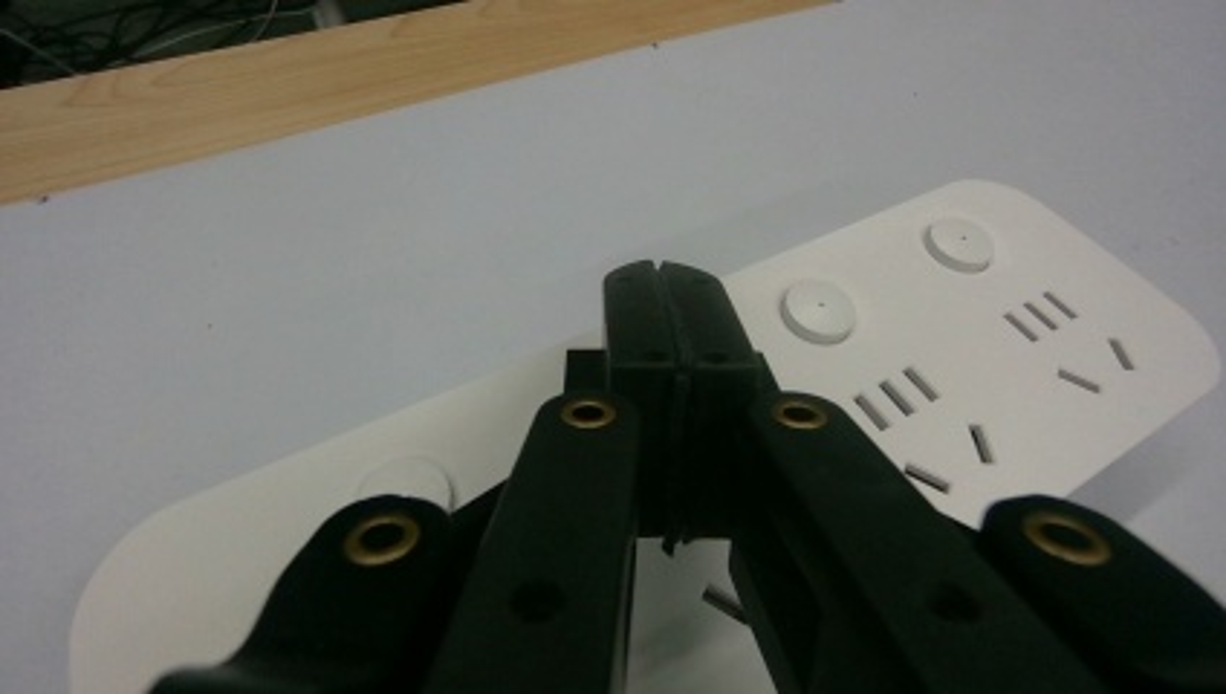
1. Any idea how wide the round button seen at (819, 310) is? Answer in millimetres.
15
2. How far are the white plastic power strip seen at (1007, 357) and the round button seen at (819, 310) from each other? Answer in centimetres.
3.8
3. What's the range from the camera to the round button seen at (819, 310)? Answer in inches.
4.9
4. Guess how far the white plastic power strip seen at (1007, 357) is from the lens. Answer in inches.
4.9
